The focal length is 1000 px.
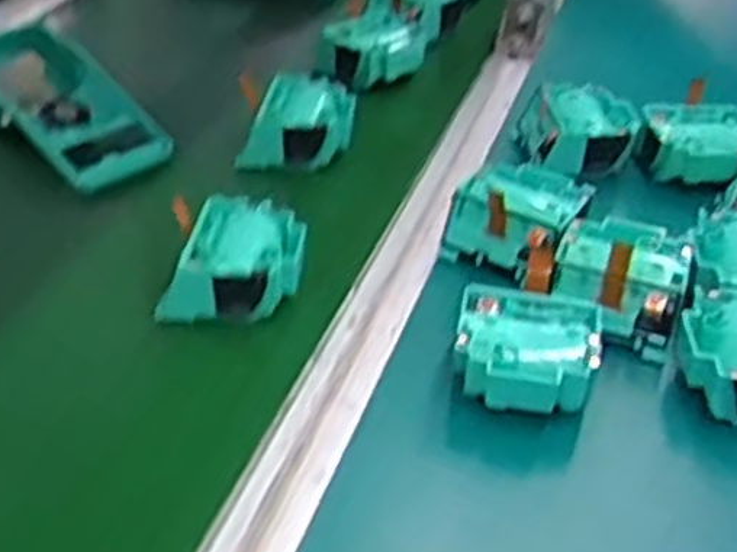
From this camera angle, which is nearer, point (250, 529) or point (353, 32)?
point (250, 529)

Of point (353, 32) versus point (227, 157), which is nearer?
point (227, 157)

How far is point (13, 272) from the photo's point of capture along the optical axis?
0.768 meters

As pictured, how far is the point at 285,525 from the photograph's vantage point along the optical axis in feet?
1.526

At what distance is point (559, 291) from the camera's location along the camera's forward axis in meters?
0.582

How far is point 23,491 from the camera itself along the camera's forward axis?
80.8cm

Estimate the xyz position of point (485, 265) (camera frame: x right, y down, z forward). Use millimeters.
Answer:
(73, -7, 623)

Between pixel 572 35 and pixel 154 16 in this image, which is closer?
pixel 572 35

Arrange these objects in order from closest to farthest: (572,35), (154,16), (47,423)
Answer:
(47,423) → (572,35) → (154,16)

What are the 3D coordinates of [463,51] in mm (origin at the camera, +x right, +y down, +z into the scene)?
(93, -219, 983)

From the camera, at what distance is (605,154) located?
704 millimetres

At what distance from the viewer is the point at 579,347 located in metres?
0.510

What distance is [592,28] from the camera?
98.4 centimetres

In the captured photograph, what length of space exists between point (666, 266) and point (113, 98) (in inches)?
16.62

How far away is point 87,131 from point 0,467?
282 millimetres

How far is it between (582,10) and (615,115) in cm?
31.9

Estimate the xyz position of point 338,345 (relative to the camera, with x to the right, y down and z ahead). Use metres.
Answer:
(-0.017, 0.039, 0.572)

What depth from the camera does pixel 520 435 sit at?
0.515 meters

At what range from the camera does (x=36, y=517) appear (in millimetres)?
812

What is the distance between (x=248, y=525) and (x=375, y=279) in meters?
0.194

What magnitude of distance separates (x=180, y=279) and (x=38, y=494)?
341mm

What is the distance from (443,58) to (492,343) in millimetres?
498

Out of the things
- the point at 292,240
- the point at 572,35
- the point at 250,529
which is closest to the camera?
the point at 250,529
